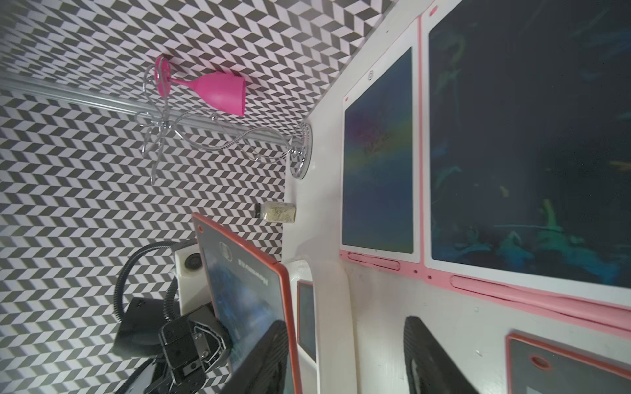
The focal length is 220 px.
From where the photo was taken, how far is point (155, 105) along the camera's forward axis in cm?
60.6

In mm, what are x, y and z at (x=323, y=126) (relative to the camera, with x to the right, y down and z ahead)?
(-4, -164, 509)

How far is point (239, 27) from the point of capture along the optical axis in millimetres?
356

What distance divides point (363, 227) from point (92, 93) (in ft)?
2.490

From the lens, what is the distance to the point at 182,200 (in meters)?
0.709

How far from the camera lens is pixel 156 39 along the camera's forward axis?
0.387 meters

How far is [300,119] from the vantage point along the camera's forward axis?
25.34 inches

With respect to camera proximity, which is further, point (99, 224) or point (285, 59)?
point (99, 224)

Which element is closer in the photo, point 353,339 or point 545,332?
point 545,332

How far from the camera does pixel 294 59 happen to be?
0.416 metres

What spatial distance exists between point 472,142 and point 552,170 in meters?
0.060

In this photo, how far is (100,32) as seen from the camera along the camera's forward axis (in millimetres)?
379

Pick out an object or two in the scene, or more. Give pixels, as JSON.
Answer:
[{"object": "tablet", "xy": [245, 290]}]

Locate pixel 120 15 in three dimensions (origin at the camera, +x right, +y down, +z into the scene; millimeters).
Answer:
(-321, -273, 345)

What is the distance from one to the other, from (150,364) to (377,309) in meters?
0.292

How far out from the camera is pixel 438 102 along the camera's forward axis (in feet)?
0.741

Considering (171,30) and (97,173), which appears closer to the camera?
(171,30)

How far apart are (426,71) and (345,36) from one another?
182mm
